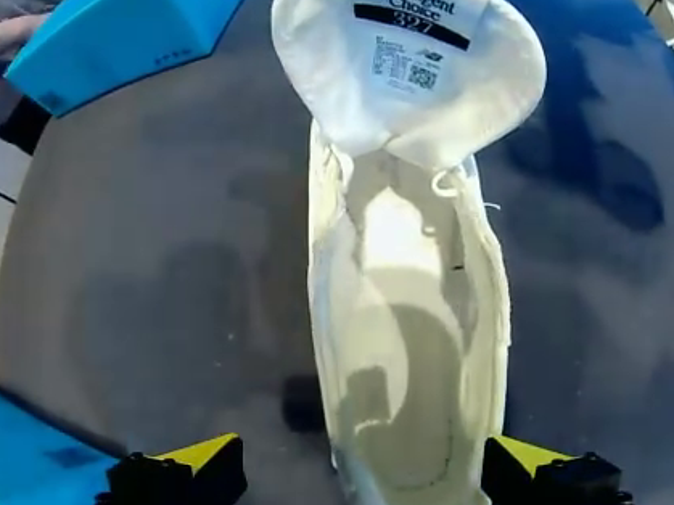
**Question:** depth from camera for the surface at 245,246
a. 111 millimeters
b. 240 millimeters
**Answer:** b. 240 millimeters

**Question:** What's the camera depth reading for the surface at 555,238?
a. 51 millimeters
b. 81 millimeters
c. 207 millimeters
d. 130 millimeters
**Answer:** c. 207 millimeters

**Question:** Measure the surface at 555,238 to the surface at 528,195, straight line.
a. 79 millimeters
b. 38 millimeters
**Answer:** b. 38 millimeters

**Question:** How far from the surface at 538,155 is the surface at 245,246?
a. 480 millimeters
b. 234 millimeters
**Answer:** b. 234 millimeters

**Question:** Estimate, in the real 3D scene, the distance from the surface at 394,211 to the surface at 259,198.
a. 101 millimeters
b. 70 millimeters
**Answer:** a. 101 millimeters

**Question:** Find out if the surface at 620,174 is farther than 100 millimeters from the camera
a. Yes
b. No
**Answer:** a. Yes

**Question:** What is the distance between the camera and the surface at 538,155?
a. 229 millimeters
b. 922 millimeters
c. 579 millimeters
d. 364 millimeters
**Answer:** a. 229 millimeters

